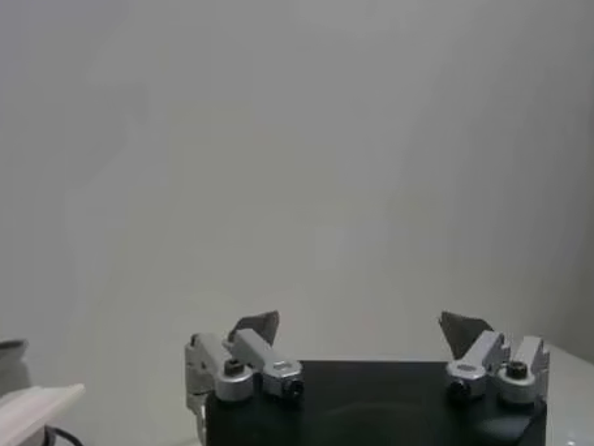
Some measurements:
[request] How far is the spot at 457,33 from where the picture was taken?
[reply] Depth: 593 mm.
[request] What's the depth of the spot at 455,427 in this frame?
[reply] 122 mm, roughly.
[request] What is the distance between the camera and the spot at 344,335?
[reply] Around 599 mm.
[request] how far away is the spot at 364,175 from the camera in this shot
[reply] Around 594 mm.
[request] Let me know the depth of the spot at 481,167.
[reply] I'd estimate 597 mm.
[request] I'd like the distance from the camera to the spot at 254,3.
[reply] I'd estimate 593 mm.
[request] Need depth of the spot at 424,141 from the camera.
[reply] Looks like 594 mm.
